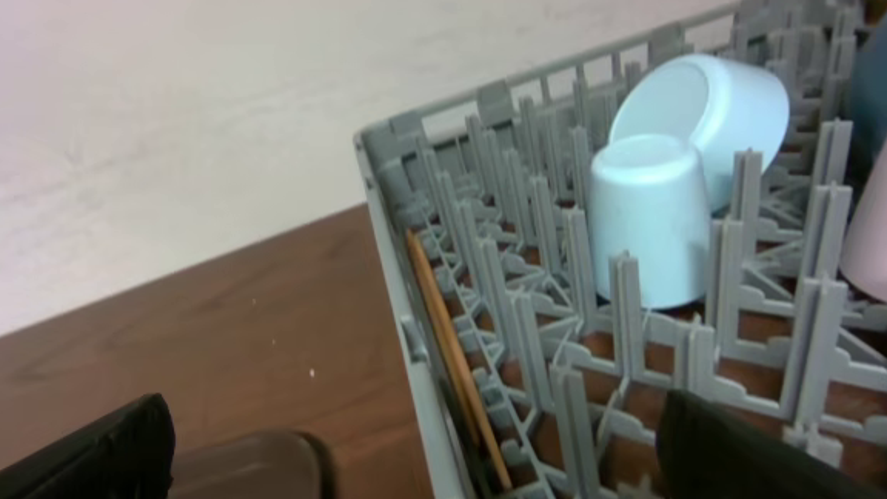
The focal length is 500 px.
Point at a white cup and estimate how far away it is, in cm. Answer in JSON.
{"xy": [710, 100], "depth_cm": 31.2}
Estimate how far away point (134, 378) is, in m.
0.433
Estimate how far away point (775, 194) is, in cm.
36.4
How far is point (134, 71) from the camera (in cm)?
48.7
